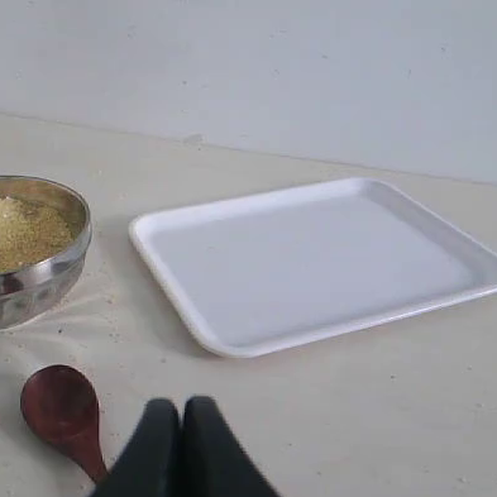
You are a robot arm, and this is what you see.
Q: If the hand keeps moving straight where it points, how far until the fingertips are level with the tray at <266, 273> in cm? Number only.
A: 35.1
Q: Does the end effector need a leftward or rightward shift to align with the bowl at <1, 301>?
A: left
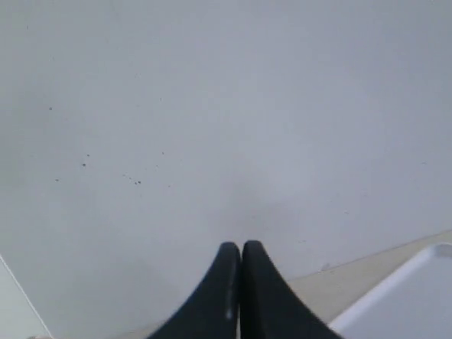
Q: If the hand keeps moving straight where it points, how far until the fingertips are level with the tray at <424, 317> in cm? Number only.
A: 27.4
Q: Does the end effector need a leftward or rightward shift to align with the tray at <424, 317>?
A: right
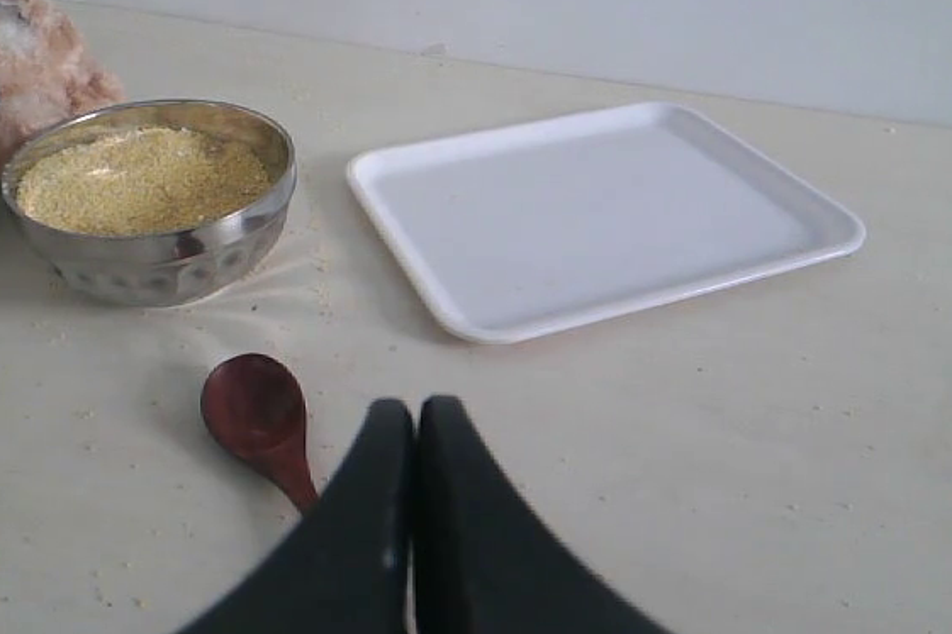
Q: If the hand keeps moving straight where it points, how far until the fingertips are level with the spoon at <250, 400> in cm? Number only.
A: 21.1
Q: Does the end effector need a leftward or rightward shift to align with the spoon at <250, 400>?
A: left
